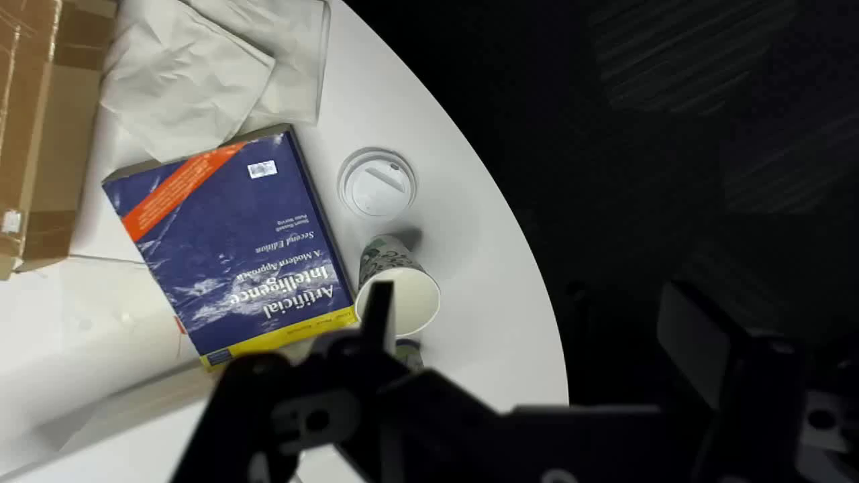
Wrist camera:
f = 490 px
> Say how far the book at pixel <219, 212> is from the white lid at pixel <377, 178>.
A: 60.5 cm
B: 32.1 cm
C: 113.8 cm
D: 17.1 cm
D
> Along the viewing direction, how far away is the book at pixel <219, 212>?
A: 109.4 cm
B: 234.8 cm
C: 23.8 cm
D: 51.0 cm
D
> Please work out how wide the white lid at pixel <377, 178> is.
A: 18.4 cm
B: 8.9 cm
B
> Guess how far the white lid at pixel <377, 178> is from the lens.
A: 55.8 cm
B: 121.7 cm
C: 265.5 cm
A
